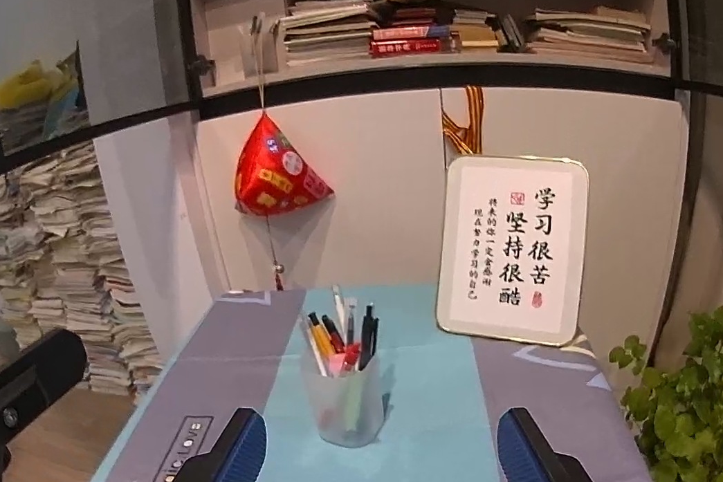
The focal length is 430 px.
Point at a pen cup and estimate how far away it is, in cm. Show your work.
Position in the image: (346, 403)
Edges: (309, 401), (381, 393)
Size in pixels = √((381 - 309)² + (401 - 393)²) = 72 px
Real size ≈ 7.0 cm
Depth = focal length × real size / size in pixels = 430 × 7.0 / 72 = 41.8 cm
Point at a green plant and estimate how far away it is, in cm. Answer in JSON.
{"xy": [719, 428], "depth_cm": 49.7}
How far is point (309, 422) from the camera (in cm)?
45.0
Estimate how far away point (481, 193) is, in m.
0.542
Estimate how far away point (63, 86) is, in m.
0.951
